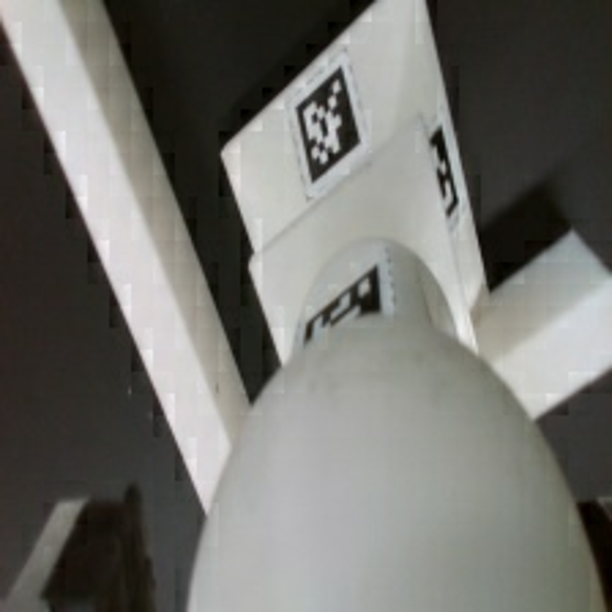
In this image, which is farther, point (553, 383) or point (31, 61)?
point (553, 383)

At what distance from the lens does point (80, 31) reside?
0.150 m

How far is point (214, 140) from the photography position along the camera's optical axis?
18.3 cm

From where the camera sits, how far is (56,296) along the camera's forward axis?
201 millimetres

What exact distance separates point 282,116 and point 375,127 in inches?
1.42

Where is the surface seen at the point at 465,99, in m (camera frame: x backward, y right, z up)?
(-0.177, 0.063, 0.046)

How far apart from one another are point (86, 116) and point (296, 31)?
3.12 inches

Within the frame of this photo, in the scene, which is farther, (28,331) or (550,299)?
(28,331)

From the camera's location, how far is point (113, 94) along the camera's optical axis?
16.0 centimetres

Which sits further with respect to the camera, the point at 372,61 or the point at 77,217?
the point at 77,217

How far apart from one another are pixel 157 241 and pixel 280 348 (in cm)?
6.2

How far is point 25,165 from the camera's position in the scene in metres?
0.187

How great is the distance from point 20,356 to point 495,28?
22.9 centimetres

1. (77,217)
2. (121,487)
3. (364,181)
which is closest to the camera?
(364,181)

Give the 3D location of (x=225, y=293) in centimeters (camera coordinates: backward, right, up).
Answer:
(-19.8, -3.9, 0.2)

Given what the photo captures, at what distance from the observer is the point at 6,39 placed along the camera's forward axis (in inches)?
6.90

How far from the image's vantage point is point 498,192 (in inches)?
7.28

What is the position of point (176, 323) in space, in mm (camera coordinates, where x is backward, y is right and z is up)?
(-168, -52, -5)

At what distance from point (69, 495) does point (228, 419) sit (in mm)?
104

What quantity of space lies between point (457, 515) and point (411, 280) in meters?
0.051

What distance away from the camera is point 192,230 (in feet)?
0.629

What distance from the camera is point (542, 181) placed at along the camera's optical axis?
0.184 m

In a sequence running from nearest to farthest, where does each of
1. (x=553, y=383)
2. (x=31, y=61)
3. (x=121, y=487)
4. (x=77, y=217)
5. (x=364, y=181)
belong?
1. (x=364, y=181)
2. (x=31, y=61)
3. (x=553, y=383)
4. (x=77, y=217)
5. (x=121, y=487)
